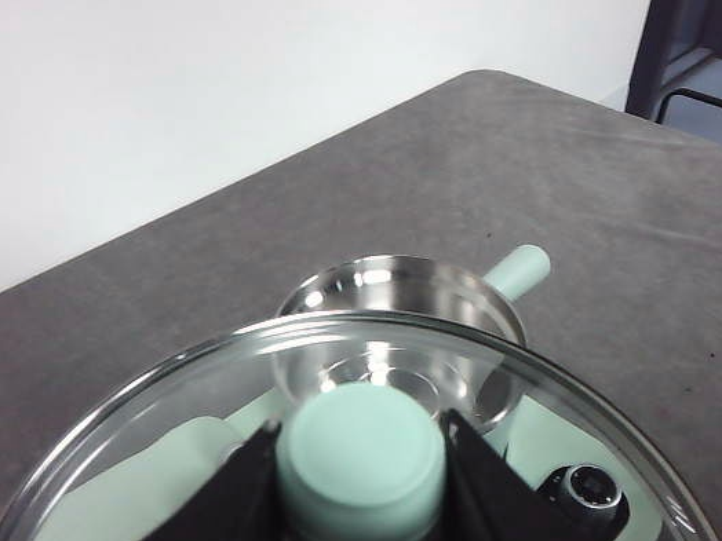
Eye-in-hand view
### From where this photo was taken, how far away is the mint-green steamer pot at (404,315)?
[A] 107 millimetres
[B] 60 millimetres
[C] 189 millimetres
[C]

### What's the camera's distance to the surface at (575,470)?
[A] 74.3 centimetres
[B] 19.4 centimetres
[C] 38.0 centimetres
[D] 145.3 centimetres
[C]

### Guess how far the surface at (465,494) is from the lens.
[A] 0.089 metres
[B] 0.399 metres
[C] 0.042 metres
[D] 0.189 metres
[A]

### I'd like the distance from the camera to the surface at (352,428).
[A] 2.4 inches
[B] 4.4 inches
[B]

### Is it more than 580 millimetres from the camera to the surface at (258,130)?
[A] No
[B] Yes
[B]

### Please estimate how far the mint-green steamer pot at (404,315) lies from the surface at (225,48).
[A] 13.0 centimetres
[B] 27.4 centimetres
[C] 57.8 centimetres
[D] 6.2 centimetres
[C]

